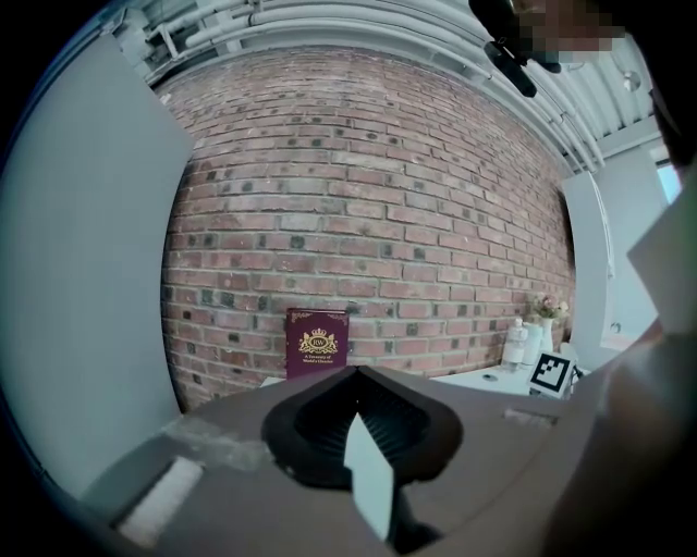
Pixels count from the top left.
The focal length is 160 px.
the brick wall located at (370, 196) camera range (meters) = 0.46
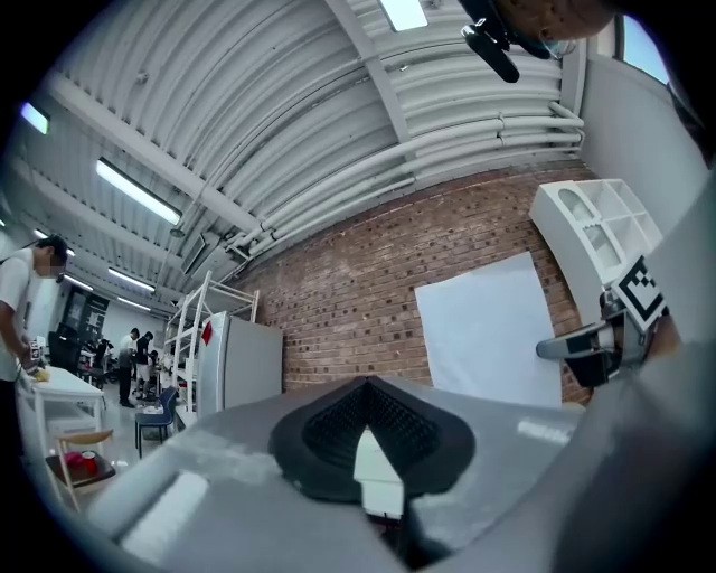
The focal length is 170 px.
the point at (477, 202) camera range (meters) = 1.04
